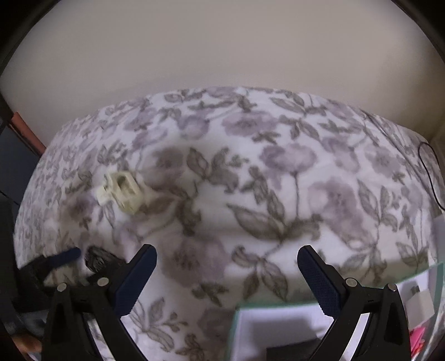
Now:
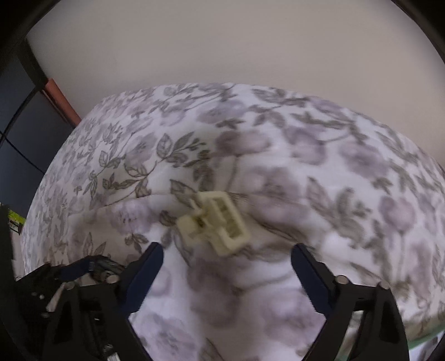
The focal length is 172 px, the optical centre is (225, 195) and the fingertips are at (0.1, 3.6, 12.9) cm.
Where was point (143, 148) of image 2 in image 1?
[89, 159]
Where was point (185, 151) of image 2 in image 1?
[114, 153]
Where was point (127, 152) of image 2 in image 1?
[79, 164]
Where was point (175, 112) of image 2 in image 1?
[110, 127]
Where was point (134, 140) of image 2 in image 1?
[84, 155]
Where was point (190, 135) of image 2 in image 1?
[118, 141]
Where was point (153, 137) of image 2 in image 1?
[95, 149]
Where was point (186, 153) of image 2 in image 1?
[115, 155]
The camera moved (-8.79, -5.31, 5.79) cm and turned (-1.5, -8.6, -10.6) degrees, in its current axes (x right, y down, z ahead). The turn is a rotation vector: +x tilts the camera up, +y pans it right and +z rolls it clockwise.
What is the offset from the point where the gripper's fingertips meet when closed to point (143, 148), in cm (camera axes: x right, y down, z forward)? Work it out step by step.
Match in image 1: (89, 159)
Lens distortion: too large to triangulate
Depth ≈ 23.8 cm
Right of the camera ≈ -12.9 cm
Down from the camera ≈ -7.4 cm
Offset = (right, down, depth) - fingertips = (-12.9, -7.4, 23.8) - (0.1, 3.6, 12.9) = (-13.0, -11.0, 10.9) cm
Between the fingers? no
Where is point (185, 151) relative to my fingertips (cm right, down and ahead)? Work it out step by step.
Match in image 1: (114, 153)
Lens distortion: too large to triangulate
Depth ≈ 21.3 cm
Right of the camera ≈ -5.1 cm
Down from the camera ≈ -5.8 cm
Offset = (right, down, depth) - fingertips = (-5.1, -5.8, 21.3) - (0.1, 3.6, 12.9) = (-5.2, -9.4, 8.4) cm
Between the fingers? no
